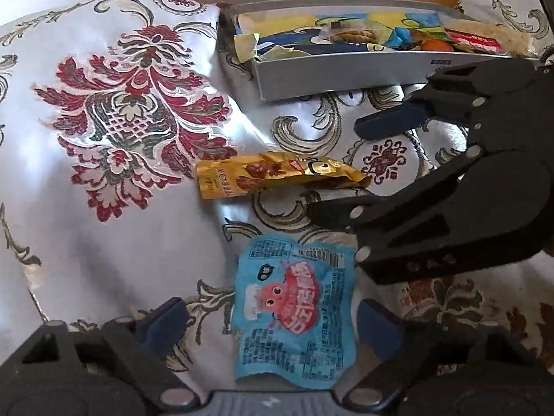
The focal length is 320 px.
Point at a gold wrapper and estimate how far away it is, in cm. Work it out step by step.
Position in the image: (241, 175)
Opposite edges: (197, 178), (349, 166)
Size in pixels = sqrt((349 - 197)^2 + (178 - 166)^2) = 152 px
True size: about 10.1 cm
Distance from the camera = focal length * true size / size in pixels = 320 * 10.1 / 152 = 21.3 cm
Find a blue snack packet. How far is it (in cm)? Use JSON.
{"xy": [292, 308], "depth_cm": 15.4}
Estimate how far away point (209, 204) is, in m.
0.197
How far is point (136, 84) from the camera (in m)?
0.218
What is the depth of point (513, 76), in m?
0.122
